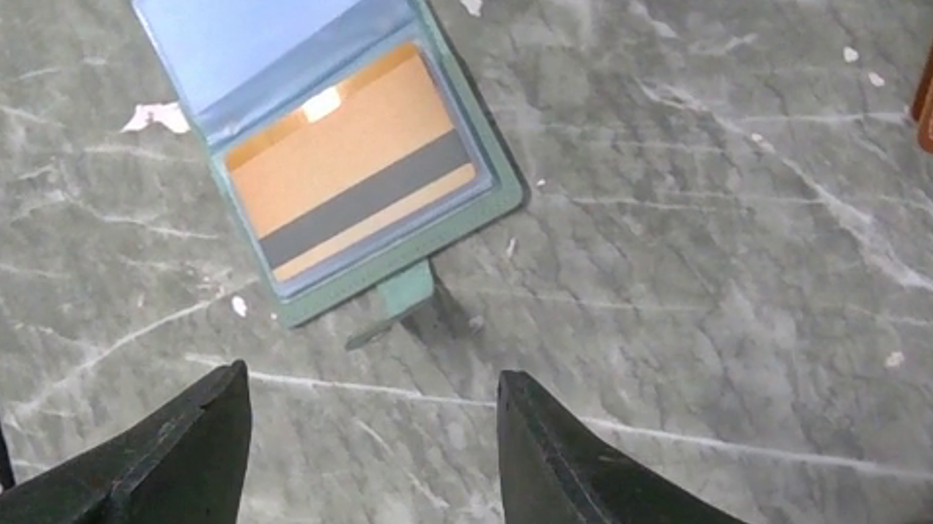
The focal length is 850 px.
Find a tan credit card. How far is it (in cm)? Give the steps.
Pixel: (359, 158)
Endpoints: (246, 214), (447, 108)
Apparent span = sqrt((447 - 246)**2 + (214 - 108)**2) = 227 px
Real span ~ 8.6 cm
Depth = focal length * real span / apparent span = 850 * 8.6 / 227 = 32.2 cm
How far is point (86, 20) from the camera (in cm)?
35.2
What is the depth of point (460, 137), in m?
0.289
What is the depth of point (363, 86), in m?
0.299
